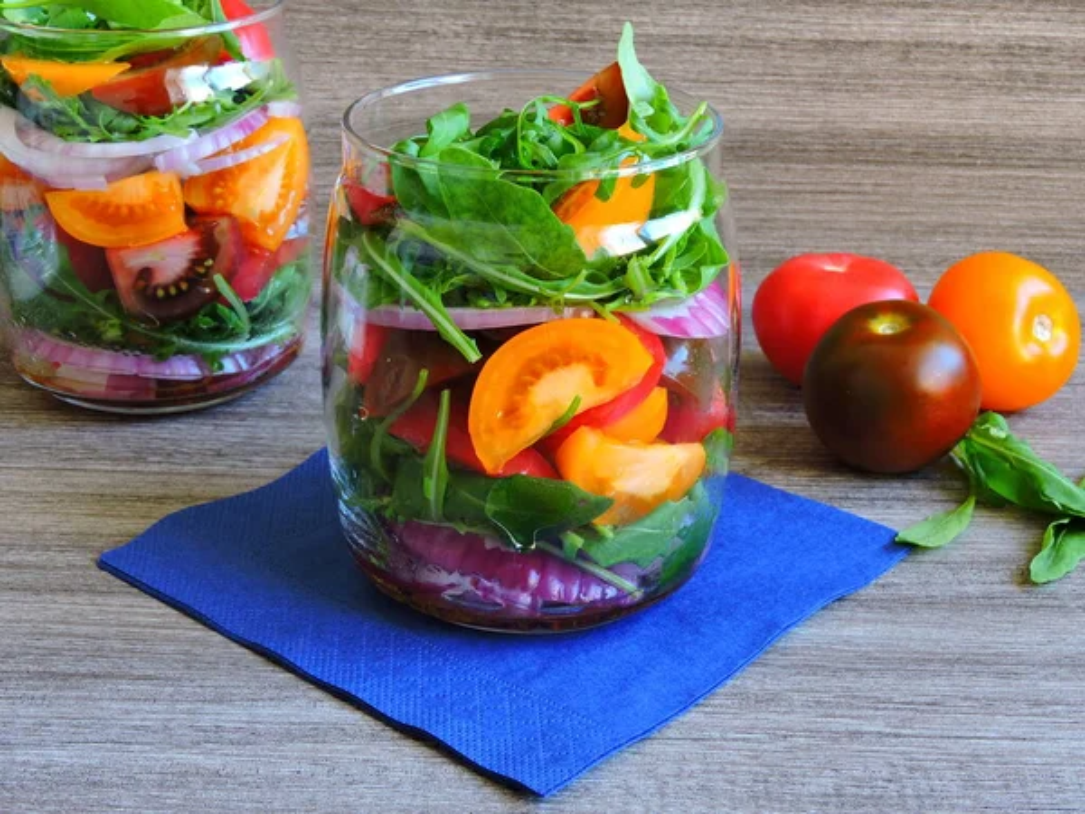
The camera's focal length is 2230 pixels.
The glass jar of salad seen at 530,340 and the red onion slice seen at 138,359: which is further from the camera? red onion slice
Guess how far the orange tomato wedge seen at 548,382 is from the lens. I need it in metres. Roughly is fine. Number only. 0.56
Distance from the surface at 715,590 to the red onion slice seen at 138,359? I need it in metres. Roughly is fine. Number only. 0.22
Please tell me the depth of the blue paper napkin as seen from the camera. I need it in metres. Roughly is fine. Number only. 0.59
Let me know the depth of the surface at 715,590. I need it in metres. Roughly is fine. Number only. 0.64
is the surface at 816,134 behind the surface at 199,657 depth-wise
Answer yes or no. yes
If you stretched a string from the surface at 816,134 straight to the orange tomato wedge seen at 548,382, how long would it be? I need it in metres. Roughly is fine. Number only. 0.36
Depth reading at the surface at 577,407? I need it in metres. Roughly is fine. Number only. 0.56
